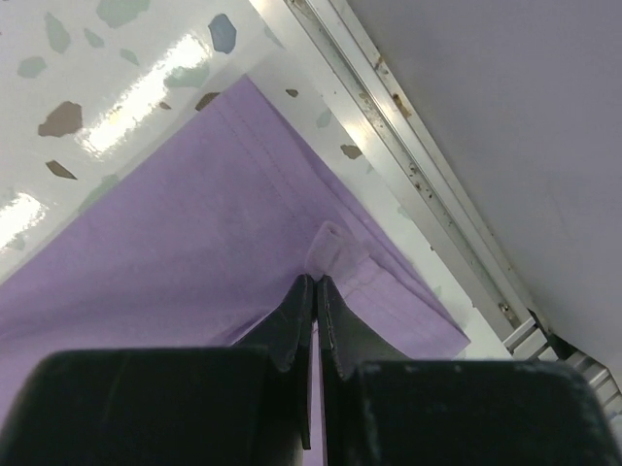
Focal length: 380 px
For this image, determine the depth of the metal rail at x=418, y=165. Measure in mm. 253 mm
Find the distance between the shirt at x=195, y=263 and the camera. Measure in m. 0.198 m
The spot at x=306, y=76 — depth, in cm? 20.3 cm
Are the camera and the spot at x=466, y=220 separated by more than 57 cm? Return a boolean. False
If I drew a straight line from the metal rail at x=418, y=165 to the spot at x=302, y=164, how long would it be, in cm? 9.3 cm
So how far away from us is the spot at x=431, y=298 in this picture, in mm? 258 mm
